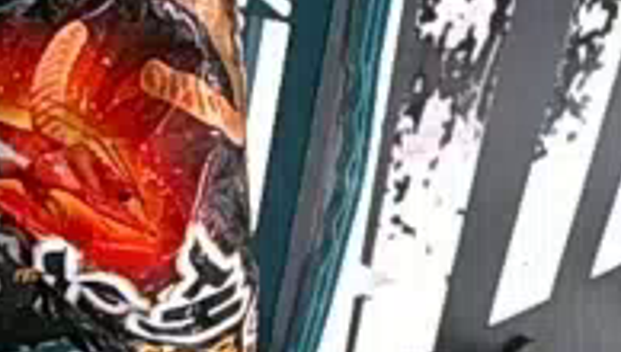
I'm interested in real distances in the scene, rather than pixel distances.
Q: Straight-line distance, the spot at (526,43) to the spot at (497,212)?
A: 1.8 feet
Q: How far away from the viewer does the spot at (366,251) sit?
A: 6.2 feet
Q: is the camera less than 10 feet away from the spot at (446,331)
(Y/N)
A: Y
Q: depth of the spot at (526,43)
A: 6.9 feet
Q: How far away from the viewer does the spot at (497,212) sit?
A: 7.6 feet
